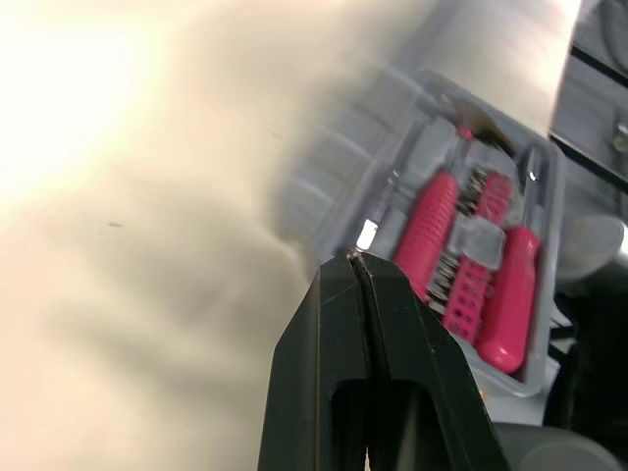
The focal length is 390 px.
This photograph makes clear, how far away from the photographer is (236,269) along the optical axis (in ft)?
0.551

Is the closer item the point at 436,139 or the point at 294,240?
the point at 294,240

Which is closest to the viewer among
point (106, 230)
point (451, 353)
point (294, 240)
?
point (451, 353)

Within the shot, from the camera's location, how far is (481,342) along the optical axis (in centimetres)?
17.1

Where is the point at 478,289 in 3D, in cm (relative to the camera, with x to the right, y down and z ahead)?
(7.9, 2.7, 18.6)

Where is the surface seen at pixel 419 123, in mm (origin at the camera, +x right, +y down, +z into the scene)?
(67, -71, 246)

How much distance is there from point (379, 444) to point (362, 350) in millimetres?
17

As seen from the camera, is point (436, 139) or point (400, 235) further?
point (436, 139)

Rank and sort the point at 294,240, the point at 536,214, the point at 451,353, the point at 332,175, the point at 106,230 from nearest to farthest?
the point at 451,353, the point at 106,230, the point at 294,240, the point at 332,175, the point at 536,214

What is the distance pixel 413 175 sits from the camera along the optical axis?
0.217 m

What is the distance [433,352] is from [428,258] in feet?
0.423

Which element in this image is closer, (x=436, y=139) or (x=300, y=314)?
(x=300, y=314)

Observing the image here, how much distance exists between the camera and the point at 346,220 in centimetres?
18.3

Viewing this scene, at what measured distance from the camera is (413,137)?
0.773 ft

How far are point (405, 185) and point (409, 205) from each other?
12 millimetres

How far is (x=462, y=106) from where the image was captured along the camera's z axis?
27.3 cm

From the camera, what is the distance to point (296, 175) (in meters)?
0.199

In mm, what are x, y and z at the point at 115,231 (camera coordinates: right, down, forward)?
(-84, -1, 160)

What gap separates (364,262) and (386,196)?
4.92 inches

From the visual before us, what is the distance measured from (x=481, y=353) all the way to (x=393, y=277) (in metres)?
0.119

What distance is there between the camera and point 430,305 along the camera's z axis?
0.575ft

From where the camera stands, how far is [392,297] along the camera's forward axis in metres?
0.070

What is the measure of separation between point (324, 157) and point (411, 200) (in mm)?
53
